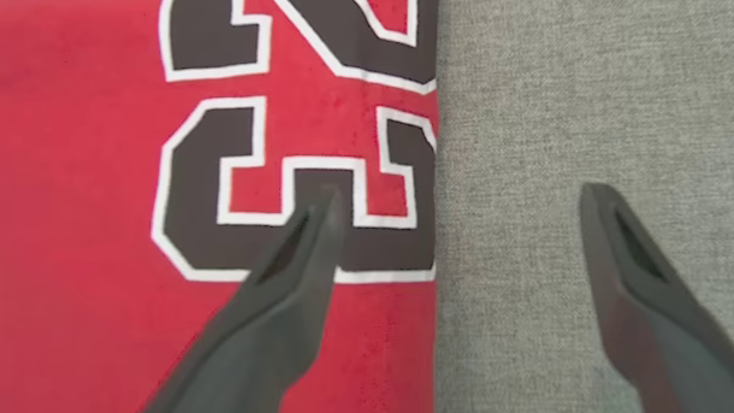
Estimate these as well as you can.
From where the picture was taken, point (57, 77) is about 7 inches away.
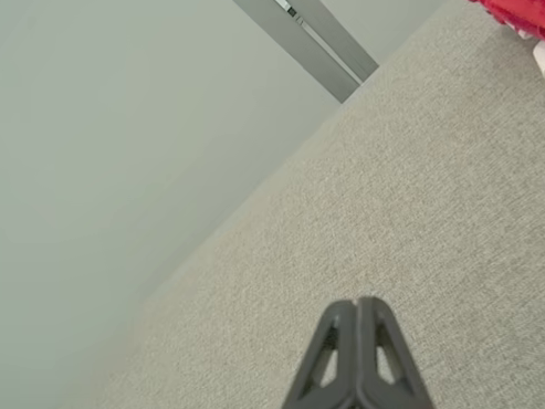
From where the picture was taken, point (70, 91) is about 31 inches away.
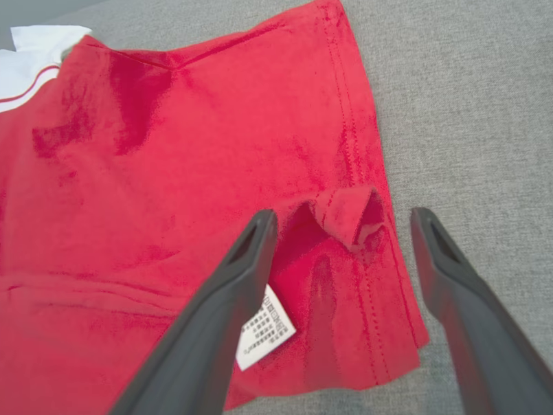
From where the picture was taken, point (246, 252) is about 4 inches away.
